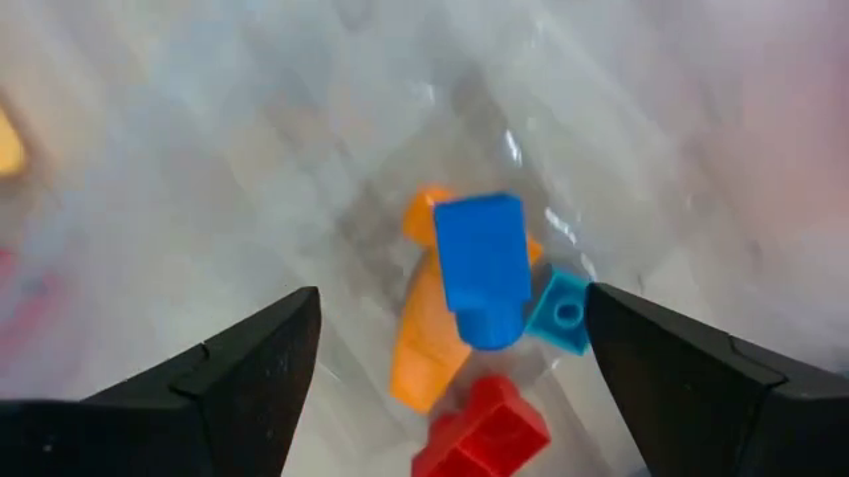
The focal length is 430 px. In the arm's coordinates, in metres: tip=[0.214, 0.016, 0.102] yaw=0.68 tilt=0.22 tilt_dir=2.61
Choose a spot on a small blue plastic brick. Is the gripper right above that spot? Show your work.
Small blue plastic brick: pixel (482, 245)
Where the gripper would land: (462, 265)
Gap right in the picture: about 0.007 m
Gap up in the picture: about 0.007 m
Picture right, in the arm's axes = (cos(yaw), sin(yaw)) = (cos(0.68), sin(0.68)) = (0.778, 0.629)
Picture up, in the arm's axes = (-sin(yaw), cos(yaw)) = (-0.629, 0.778)
Move = gap right * picture right + gap up * picture up = 0.007 * (0.778, 0.629) + 0.007 * (-0.629, 0.778) = (0.001, 0.010) m
Goal = tip + move = (0.214, 0.016) + (0.001, 0.010) = (0.215, 0.026) m
Length of the move = sqrt(0.001^2 + 0.010^2) = 0.010 m
Lined up (within 0.02 m)? 0.010 < 0.02, so yes
